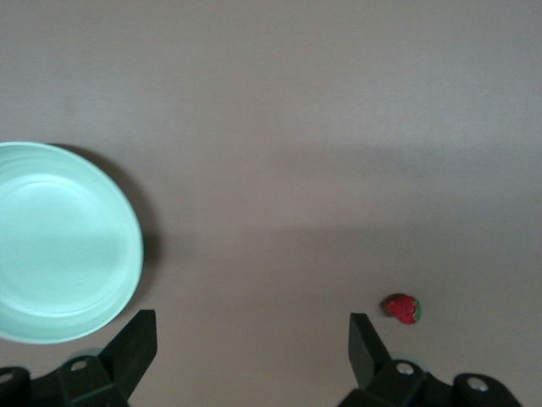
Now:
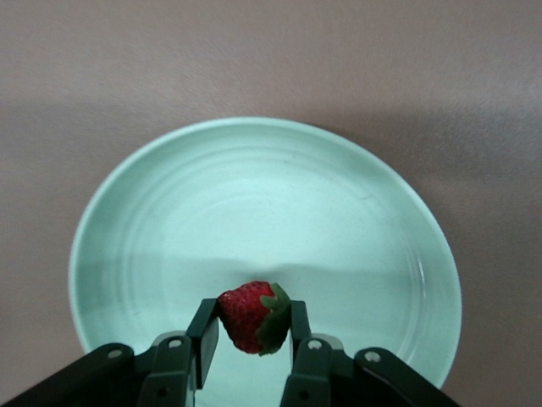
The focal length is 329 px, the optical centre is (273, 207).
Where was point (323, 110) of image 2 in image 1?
[70, 137]
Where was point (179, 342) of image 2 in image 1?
on the gripper
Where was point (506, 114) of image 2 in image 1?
[159, 135]
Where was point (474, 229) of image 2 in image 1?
[158, 193]
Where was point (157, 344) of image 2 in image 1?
on the gripper
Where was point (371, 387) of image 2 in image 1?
on the gripper
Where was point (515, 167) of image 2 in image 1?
[170, 160]
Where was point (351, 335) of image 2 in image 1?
[104, 257]
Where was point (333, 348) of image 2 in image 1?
on the gripper
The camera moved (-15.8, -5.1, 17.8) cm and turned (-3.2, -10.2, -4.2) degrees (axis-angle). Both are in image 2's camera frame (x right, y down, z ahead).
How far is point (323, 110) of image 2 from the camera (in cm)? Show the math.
Same point in image 1: (70, 137)
Lens distortion: small
Corrected for the turn = (70, 137) rotated by (3.2, 10.2, 4.2) degrees = (147, 113)
Parallax in x = 147 − 323 = -176 px
Pixels from centre = 147 − 273 = -126 px
Depth = (focal length × move right − pixels from centre × move ahead) / parallax = (329 × (-15.8) − (-126) × 17.8) / (-176) = (-5198.2 − (-2242.8)) / (-176) = -2955.4 / (-176) = 16.8 cm
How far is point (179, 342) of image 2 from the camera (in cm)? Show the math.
Same point in image 1: it moves with the camera, so can't triangulate
Depth by eye ≈ 11.8 cm
